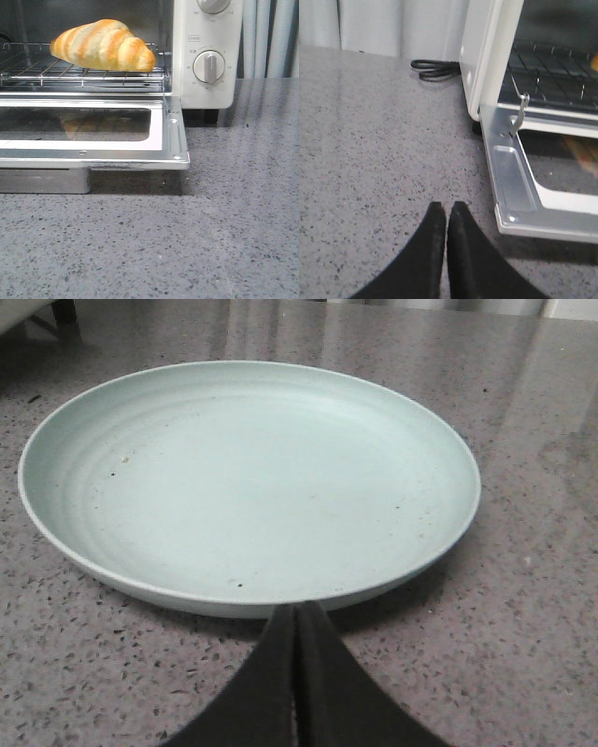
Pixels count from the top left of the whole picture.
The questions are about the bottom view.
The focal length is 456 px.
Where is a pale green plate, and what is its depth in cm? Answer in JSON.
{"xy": [242, 475], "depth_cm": 23.7}
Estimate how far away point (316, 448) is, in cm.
26.3
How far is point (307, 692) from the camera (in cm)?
7.9
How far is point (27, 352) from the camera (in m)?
0.353
